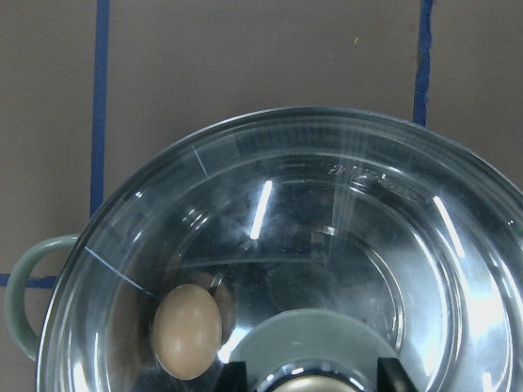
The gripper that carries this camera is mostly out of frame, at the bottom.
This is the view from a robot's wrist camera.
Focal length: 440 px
The tan egg seen at 187,324 sideways from the fingers: how far? Answer in a sentence. Laterally, the tan egg seen at 187,324 lies away from the gripper tips by 0.065 m to the left.
From where this photo was taken, how far away is the tan egg seen at 187,324? Answer in a sentence. The range from the camera to the tan egg seen at 187,324 is 0.261 m.
